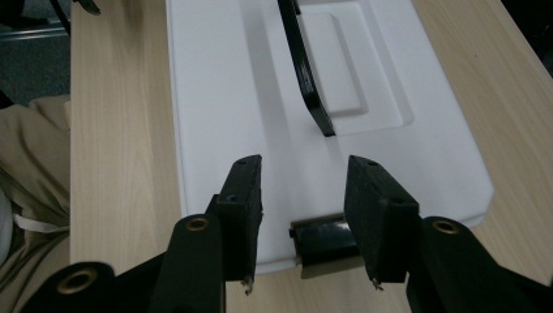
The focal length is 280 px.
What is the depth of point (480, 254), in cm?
6.0
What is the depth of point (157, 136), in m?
0.32
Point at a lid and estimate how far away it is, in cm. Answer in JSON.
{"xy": [228, 118], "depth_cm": 16.4}
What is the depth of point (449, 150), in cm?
16.5
